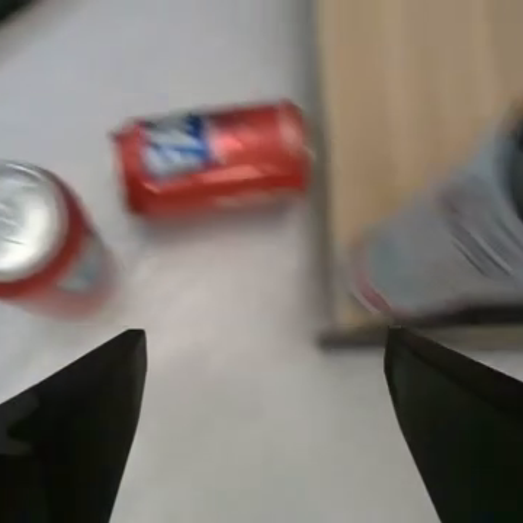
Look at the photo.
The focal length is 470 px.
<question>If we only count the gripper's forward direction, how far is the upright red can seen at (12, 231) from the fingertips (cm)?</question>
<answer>approx. 9.5cm</answer>
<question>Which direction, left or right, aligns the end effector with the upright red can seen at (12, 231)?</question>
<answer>left</answer>
